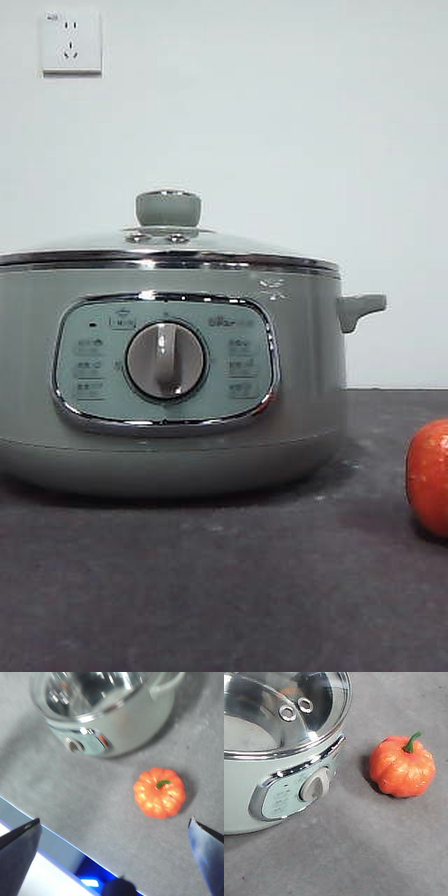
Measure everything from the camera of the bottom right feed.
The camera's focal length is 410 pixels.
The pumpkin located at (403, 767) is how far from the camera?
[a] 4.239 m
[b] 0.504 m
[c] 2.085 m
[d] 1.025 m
b

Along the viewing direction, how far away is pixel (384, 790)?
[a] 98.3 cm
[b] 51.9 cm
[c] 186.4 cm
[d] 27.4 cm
b

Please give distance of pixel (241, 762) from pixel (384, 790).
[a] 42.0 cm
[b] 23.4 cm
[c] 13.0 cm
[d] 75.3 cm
b

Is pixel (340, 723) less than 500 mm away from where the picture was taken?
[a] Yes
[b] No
a

